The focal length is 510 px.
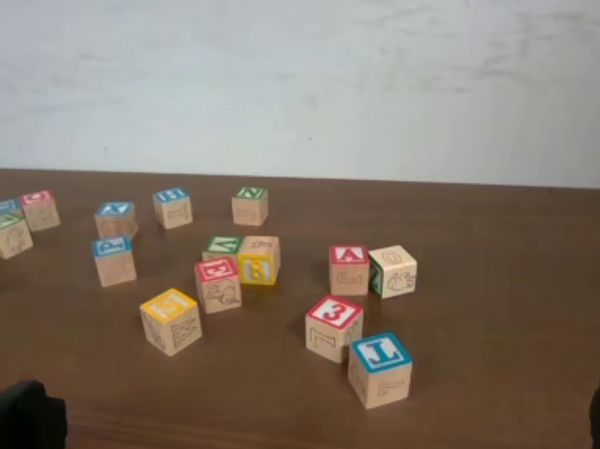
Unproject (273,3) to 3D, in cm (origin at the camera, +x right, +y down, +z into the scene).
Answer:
(-2.8, -23.8, 54.8)

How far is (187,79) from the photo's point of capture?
597mm

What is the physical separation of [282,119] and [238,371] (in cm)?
34.5

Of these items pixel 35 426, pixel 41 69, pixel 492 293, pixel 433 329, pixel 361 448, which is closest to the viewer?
pixel 35 426

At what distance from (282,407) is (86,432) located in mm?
118

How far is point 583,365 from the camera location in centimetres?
34.5

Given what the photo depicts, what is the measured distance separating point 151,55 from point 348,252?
1.144 ft

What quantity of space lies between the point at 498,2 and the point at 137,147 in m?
0.45

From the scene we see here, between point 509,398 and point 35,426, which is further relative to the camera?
point 509,398

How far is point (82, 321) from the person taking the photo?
39.4cm

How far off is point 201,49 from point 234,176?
0.515 ft

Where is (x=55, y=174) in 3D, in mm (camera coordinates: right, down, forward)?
(-317, -65, 661)

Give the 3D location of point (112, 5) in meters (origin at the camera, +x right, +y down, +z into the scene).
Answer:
(-0.210, -0.245, 0.567)

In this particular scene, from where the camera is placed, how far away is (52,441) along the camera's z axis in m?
0.09

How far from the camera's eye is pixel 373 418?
1.014ft

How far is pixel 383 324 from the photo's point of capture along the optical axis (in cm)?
38.7

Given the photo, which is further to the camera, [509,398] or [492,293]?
[492,293]

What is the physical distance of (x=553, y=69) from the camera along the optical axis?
545 mm

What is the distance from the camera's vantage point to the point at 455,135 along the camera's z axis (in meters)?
0.59

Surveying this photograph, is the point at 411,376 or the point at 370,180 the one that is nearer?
the point at 411,376

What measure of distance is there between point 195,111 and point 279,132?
105 mm

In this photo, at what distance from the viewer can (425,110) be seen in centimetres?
58.3

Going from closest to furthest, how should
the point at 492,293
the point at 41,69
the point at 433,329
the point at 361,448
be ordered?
the point at 361,448 → the point at 433,329 → the point at 492,293 → the point at 41,69
